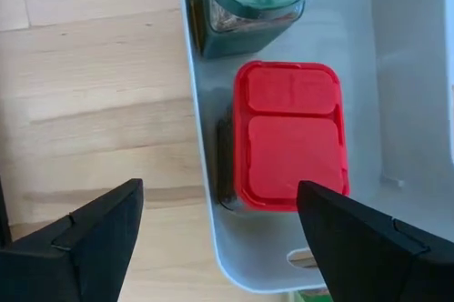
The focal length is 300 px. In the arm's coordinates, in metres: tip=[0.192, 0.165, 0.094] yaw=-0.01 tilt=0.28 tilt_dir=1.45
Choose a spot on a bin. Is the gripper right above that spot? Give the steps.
Bin: pixel (408, 93)
Where the gripper would land: (201, 157)
Gap right in the picture ≈ 0.128 m
Gap up in the picture ≈ 0.043 m
Picture right, in the arm's axes = (cos(yaw), sin(yaw)) = (cos(-0.01), sin(-0.01)) = (1.000, -0.010)
Picture up, in the arm's axes = (-sin(yaw), cos(yaw)) = (0.010, 1.000)
Move = gap right * picture right + gap up * picture up = 0.128 * (1.000, -0.010) + 0.043 * (0.010, 1.000) = (0.128, 0.042) m
New position = tip + move = (0.192, 0.165) + (0.128, 0.042) = (0.320, 0.207) m
Distance to move = sqrt(0.128^2 + 0.042^2) = 0.135 m
Lined up (within 0.02 m)? 0.135 >= 0.02, so no
